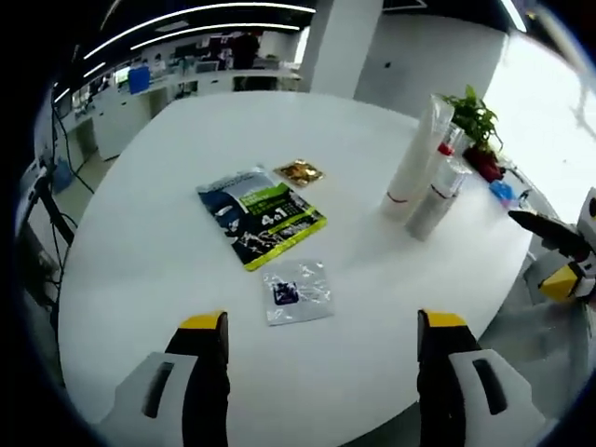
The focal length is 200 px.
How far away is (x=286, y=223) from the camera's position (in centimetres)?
23.1

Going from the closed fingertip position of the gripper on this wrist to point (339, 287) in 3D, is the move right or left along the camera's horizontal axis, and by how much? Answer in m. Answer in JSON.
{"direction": "right", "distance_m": 0.025}

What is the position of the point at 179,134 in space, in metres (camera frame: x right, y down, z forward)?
(-0.337, -0.233, 0.354)

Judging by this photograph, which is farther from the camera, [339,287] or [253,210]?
[253,210]

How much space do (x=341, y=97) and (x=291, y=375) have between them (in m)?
3.06

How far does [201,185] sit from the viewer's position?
0.815 ft

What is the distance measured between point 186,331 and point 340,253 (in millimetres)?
176

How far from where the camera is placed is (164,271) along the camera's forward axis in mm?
156

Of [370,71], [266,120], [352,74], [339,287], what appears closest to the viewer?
[339,287]

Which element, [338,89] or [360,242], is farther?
[338,89]

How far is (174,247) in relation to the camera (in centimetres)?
17.8

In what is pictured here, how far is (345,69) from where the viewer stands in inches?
79.52

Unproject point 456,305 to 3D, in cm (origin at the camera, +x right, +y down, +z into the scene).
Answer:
(18.3, 10.0, 19.6)

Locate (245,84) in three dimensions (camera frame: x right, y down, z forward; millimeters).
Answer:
(-1042, -2121, 2163)

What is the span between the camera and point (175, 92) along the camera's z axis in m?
2.10

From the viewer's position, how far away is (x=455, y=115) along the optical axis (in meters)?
0.64

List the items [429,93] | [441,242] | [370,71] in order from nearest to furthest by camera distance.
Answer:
[441,242] < [429,93] < [370,71]

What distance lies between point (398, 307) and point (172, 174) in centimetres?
37.6

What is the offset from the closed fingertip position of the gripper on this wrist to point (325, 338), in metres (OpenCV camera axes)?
(0.010, 0.045, 0.030)

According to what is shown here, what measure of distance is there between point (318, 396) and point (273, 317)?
81 millimetres

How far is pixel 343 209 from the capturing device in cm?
27.3

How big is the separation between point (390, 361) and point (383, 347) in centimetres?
1.7

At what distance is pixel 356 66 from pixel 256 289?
9.938 ft

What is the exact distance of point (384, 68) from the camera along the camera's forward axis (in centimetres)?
219.4

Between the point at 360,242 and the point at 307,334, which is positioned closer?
the point at 307,334

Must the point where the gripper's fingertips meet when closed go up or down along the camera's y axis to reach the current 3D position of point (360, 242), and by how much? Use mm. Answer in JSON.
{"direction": "up", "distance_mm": 35}

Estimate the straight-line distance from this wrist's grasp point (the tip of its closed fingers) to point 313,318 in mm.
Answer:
50
